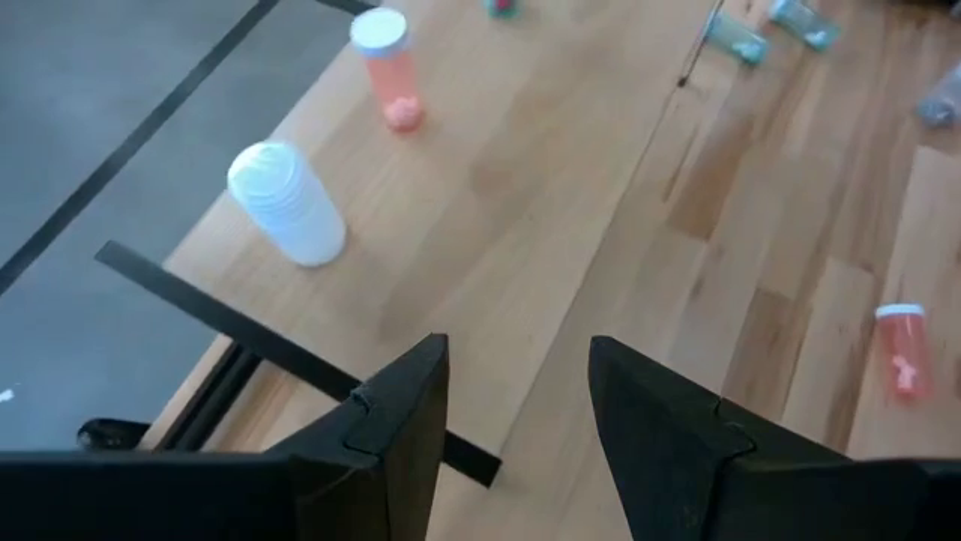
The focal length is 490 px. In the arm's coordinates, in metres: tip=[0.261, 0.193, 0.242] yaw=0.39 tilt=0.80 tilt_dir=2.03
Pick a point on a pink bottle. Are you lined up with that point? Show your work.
Pink bottle: at (379, 27)
Where the gripper would land if lowered vertically: (525, 459)
Offset right in the image ≈ -0.061 m
Offset up in the image ≈ 0.170 m
Image right, in the arm's axes = (cos(yaw), sin(yaw)) = (cos(0.39), sin(0.39)) = (0.925, 0.380)
Image up, in the arm's axes = (-sin(yaw), cos(yaw)) = (-0.380, 0.925)
Move = offset right · image right + offset up · image up = -0.061 · (0.925, 0.380) + 0.170 · (-0.380, 0.925) = (-0.121, 0.134) m
New position = tip + move = (0.261, 0.193) + (-0.121, 0.134) = (0.140, 0.327) m
Distance to move = √((-0.121)² + 0.134²) = 0.181 m
Lined up (within 0.02 m)? 0.181 ≥ 0.02, so no
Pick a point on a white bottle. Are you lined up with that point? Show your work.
White bottle: at (275, 187)
Where the gripper would land if lowered vertically: (525, 459)
Offset right in the image ≈ -0.098 m
Offset up in the image ≈ 0.087 m
Image right, in the arm's axes = (cos(yaw), sin(yaw)) = (cos(0.39), sin(0.39)) = (0.925, 0.380)
Image up, in the arm's axes = (-sin(yaw), cos(yaw)) = (-0.380, 0.925)
Move = offset right · image right + offset up · image up = -0.098 · (0.925, 0.380) + 0.087 · (-0.380, 0.925) = (-0.124, 0.043) m
New position = tip + move = (0.261, 0.193) + (-0.124, 0.043) = (0.137, 0.236) m
Distance to move = √((-0.124)² + 0.043²) = 0.131 m
Lined up (within 0.02 m)? 0.131 ≥ 0.02, so no
